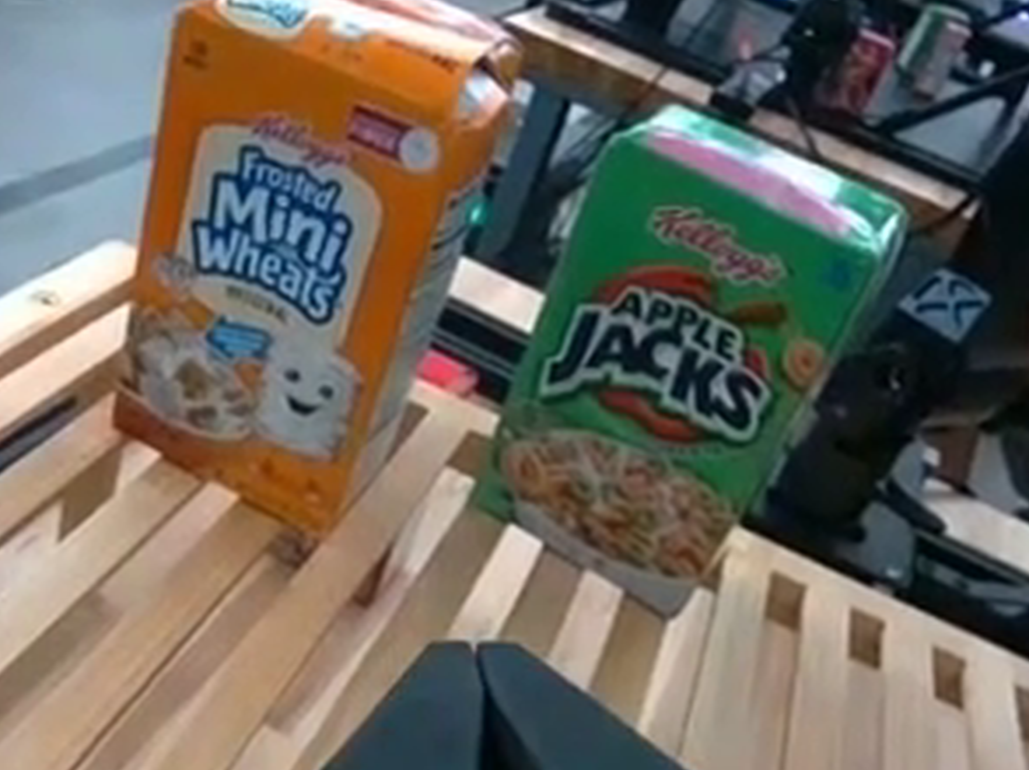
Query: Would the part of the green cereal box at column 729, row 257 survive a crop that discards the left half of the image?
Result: Yes.
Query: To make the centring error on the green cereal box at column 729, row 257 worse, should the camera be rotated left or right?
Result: Left.
